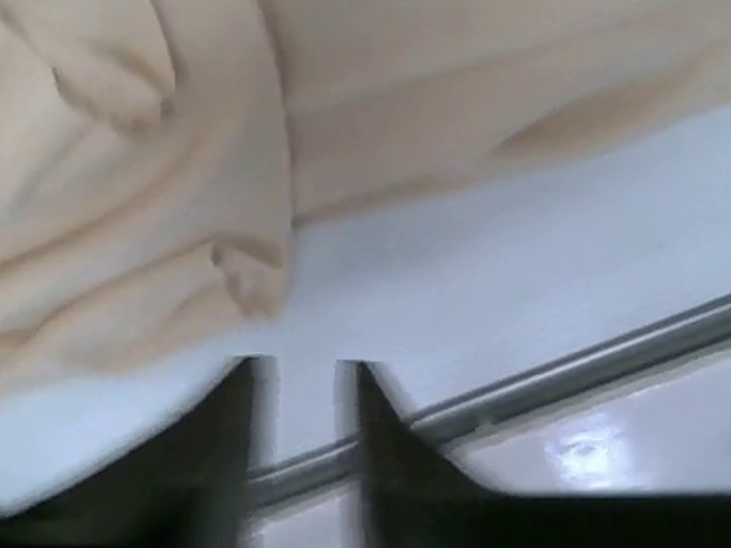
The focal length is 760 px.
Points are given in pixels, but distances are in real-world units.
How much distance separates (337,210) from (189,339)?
0.247ft

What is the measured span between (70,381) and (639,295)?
8.60 inches

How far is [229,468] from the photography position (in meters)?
0.119

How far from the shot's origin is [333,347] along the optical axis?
0.286 meters

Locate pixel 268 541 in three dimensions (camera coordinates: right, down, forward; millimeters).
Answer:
(-47, 130, 362)

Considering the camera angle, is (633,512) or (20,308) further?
(20,308)

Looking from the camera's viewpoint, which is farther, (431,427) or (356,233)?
(431,427)

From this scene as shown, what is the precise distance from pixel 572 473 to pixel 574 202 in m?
0.161

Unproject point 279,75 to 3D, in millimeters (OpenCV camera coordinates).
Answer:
(-24, -54, 207)

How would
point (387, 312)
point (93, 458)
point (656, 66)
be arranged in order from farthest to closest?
point (93, 458), point (387, 312), point (656, 66)

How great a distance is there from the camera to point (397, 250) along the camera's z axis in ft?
0.850

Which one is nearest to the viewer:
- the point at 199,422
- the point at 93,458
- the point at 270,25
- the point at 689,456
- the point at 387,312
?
the point at 199,422

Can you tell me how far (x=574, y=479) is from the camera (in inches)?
14.37

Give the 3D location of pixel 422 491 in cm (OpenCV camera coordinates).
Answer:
(0.6, 2.4, 8.2)

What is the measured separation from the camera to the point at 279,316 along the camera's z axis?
0.890 ft

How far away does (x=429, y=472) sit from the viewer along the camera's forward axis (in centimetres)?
8.8

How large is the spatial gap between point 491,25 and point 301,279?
4.09 inches

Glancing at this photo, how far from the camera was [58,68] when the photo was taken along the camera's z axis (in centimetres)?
19.5

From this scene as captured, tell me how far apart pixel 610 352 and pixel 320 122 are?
0.555ft

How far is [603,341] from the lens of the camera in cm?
31.1

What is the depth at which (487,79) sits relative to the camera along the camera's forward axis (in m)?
0.218

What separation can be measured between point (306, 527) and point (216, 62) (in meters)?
0.239

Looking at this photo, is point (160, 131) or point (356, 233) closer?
point (160, 131)
